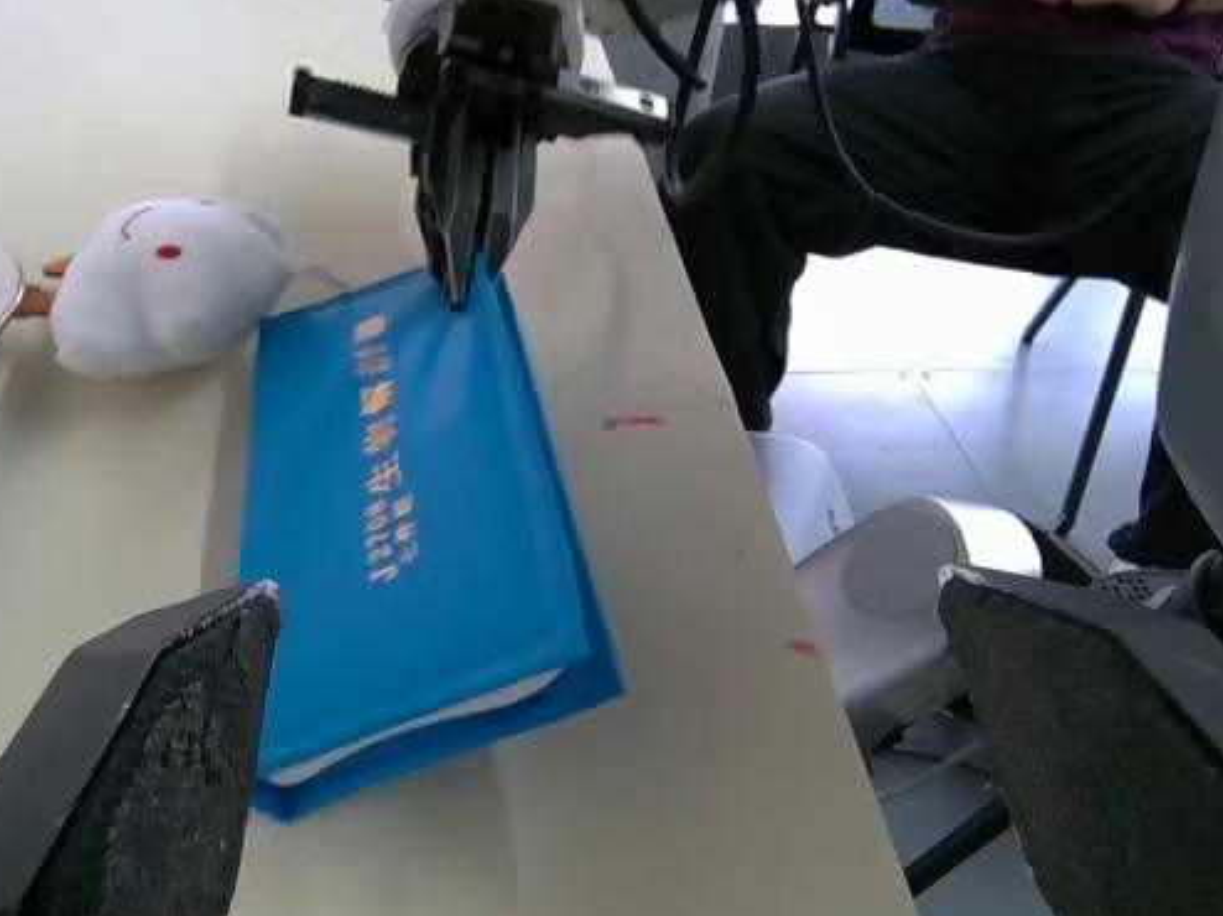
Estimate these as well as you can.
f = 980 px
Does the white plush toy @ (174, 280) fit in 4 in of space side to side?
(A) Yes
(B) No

A

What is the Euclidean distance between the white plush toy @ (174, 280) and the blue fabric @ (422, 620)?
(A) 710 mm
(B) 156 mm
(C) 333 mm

B

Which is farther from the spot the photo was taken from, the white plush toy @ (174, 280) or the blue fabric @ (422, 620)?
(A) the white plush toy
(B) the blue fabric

A

